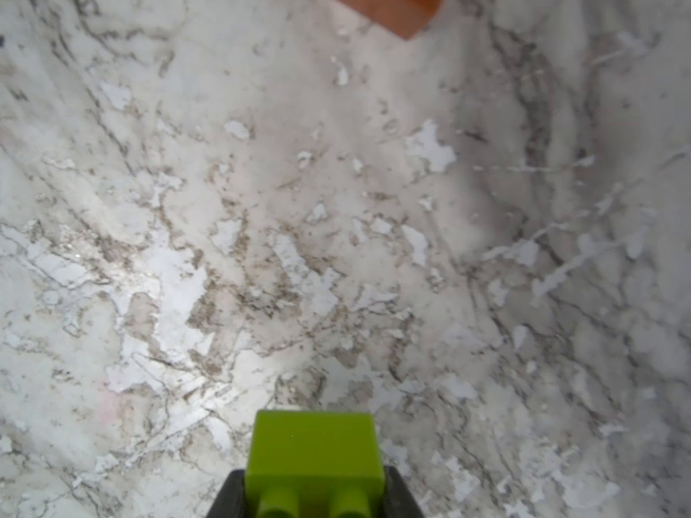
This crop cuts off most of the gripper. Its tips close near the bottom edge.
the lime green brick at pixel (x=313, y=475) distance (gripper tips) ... 0.8 in
